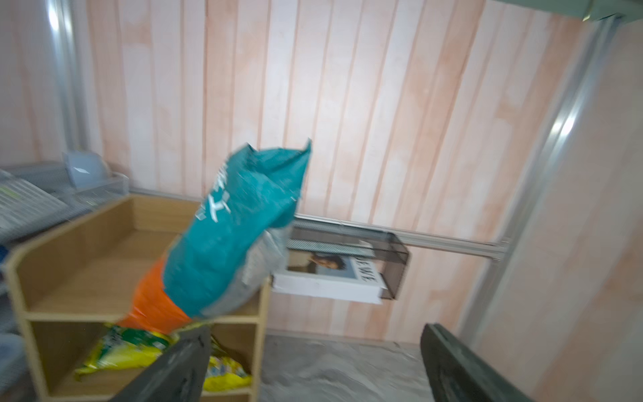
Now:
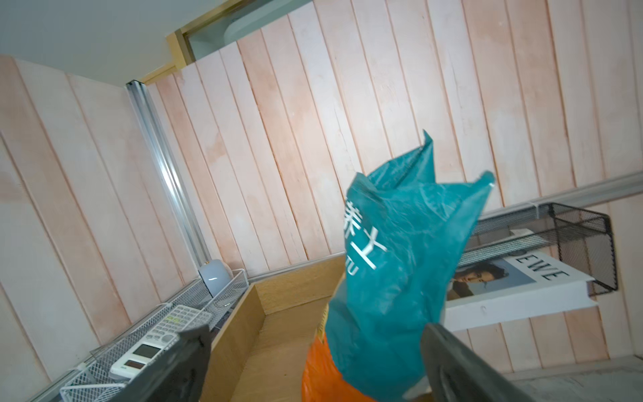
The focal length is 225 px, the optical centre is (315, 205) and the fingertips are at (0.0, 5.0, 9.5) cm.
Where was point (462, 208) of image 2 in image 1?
[273, 206]
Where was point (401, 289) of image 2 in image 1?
[221, 241]
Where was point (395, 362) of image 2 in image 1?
[199, 287]
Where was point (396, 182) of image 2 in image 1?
[276, 167]
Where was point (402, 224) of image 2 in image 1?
[241, 198]
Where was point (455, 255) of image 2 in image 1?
[255, 233]
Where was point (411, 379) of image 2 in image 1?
[206, 301]
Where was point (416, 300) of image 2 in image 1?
[226, 252]
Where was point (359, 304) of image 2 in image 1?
[193, 241]
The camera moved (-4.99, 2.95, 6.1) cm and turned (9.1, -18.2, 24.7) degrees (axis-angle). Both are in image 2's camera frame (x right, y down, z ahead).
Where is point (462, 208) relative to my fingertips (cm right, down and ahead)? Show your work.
Same point in image 1: (273, 206)
Lens distortion: small
With the camera's turn undone = (273, 206) rotated by (-9.1, 18.2, -24.7) degrees = (355, 243)
Shift in x = 355 - 462 = -107 px
Pixels from centre = 355 - 315 = 40 px
Depth = (focal length * move right - pixels from centre * move ahead) / shift = (225 * (-4.99) - 40 * 6.1) / (-107) = (-1122.75 - 244) / (-107) = -1366.75 / (-107) = 12.8 cm
Right of the camera = (x - centre x) * depth / focal length = (462 - 315) * 12.8 / 225 = 8.4 cm
Down from the camera = (y - centre y) * depth / focal length = (208 - 205) * 12.8 / 225 = 0.2 cm
From the fingertips = (right, down, depth) - fingertips = (8.4, 0.2, 12.8) - (0.0, 5.0, 9.5) = (8.4, -4.8, 3.3) cm
Is that point where the fingertips would close? no
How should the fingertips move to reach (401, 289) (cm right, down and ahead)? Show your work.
Same point in image 1: (221, 241)
Lens distortion: small
With the camera's turn undone = (221, 241) rotated by (-9.1, 18.2, -24.7) degrees = (323, 296)
Shift in x = 323 - 401 = -78 px
Pixels from centre = 323 - 315 = 8 px
Depth = (focal length * move right - pixels from centre * move ahead) / shift = (225 * (-4.99) - 8 * 6.1) / (-78) = (-1122.75 - 48.8) / (-78) = -1171.55 / (-78) = 15.0 cm
Right of the camera ≈ 5.7 cm
Down from the camera ≈ 5.2 cm
From the fingertips = (right, down, depth) - fingertips = (5.7, 5.2, 15.0) - (0.0, 5.0, 9.5) = (5.7, 0.2, 5.5) cm
Is that point where the fingertips would close? no
